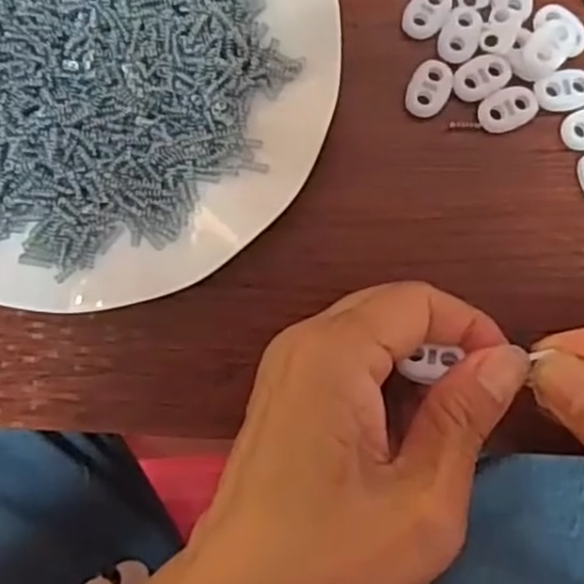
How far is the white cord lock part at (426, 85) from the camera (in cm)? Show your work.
Edges: (429, 59), (429, 118)
Actual span ≈ 2.3 cm
Apparent span = 118 − 59 = 59 px
Focal length ≈ 730 px
Distance from the camera = focal length × actual span ÷ apparent span = 730 × 2.3 ÷ 59 = 28.5 cm
